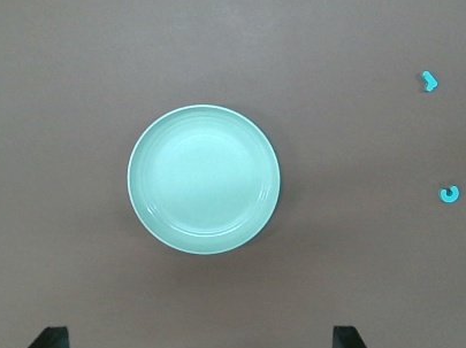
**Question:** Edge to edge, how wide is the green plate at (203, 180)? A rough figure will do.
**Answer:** Around 8 in across.

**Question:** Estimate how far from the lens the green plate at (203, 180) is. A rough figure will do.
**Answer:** Roughly 24 in.

